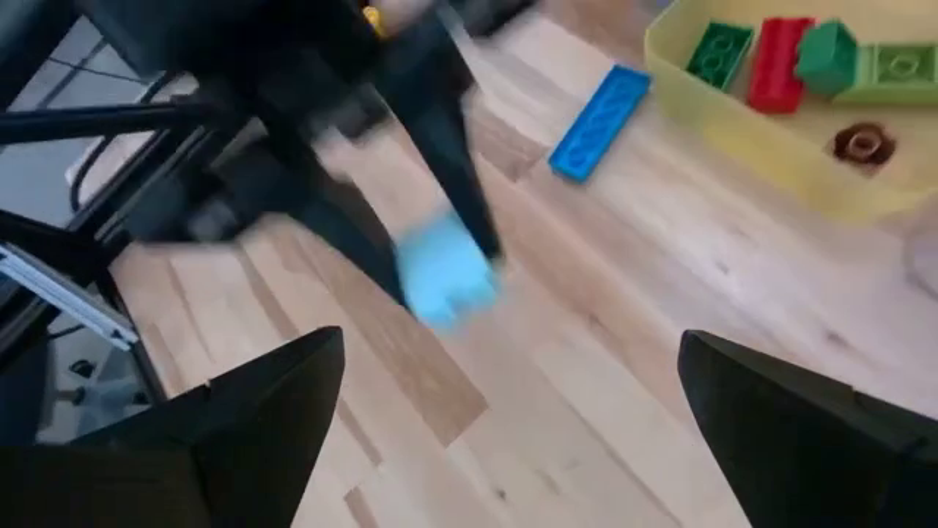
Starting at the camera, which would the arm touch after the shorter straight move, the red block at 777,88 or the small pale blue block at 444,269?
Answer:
The small pale blue block
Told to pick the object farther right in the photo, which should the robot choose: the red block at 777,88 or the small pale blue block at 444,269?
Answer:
The red block
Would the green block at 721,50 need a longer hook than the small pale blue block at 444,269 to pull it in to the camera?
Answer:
Yes
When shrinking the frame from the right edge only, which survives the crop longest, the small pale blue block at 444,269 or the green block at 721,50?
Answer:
The small pale blue block
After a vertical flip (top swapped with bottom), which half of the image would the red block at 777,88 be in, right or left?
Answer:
Right
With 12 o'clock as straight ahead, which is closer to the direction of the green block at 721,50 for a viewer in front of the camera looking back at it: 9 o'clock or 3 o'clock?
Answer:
9 o'clock
